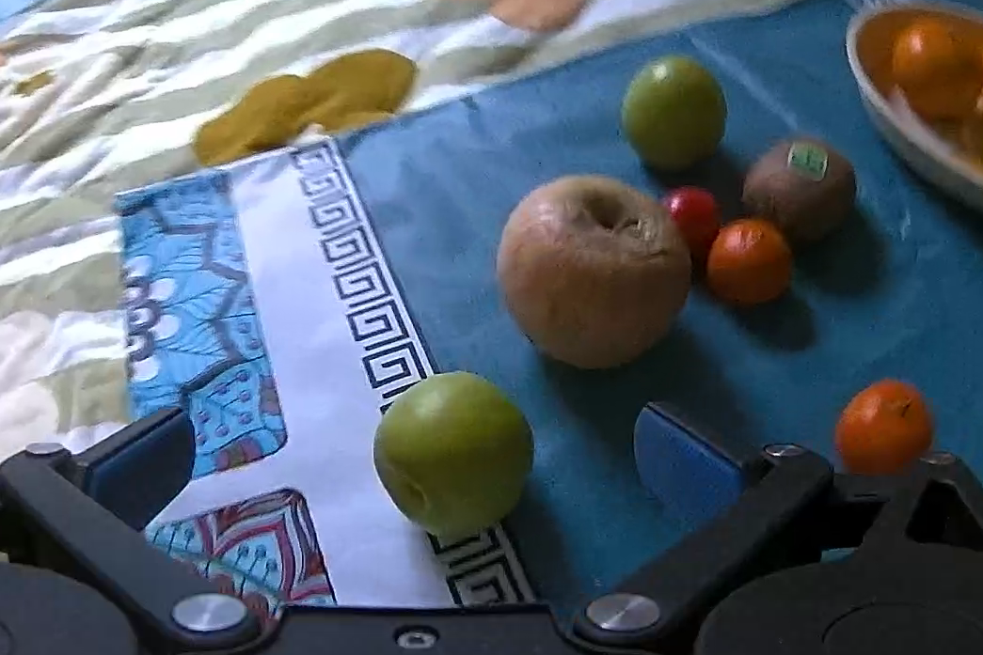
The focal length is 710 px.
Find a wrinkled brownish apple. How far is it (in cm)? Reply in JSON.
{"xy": [594, 264], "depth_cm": 23.1}
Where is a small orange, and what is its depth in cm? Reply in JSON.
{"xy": [886, 425], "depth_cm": 20.2}
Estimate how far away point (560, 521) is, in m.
0.232
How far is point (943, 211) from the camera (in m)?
0.287
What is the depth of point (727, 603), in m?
0.060
